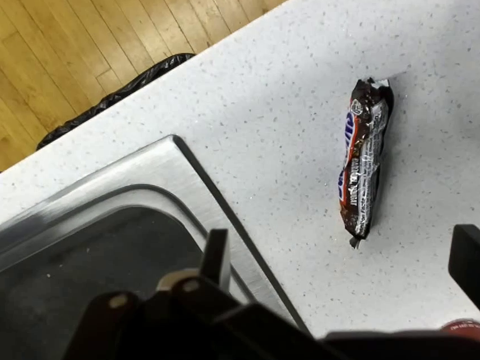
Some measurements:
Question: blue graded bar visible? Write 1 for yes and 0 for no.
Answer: 0

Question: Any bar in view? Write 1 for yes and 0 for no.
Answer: 1

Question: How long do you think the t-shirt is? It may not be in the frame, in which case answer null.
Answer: null

